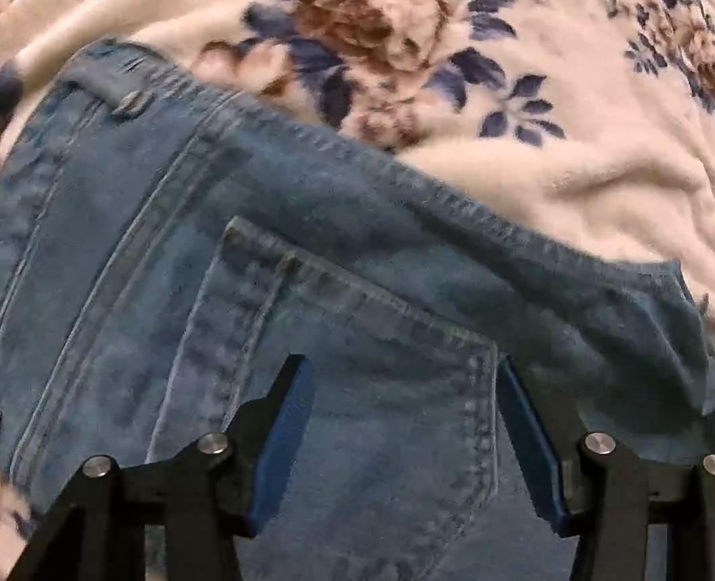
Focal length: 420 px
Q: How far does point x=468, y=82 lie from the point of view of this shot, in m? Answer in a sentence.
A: Along the camera's viewing axis, point x=468, y=82 is 0.207 m out.
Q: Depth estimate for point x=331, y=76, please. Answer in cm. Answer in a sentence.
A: Relative to the camera, point x=331, y=76 sits at a depth of 19.2 cm.
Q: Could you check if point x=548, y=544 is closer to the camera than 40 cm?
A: yes
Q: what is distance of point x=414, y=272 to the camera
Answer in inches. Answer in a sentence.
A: Point x=414, y=272 appears at a camera distance of 6.2 in.
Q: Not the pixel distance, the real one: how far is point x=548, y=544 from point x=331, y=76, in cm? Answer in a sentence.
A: In the real scene, point x=548, y=544 and point x=331, y=76 are separated by 25.3 cm, point to point.
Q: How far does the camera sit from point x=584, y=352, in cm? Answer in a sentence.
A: Seen from the camera, point x=584, y=352 lies at a depth of 16.4 cm.
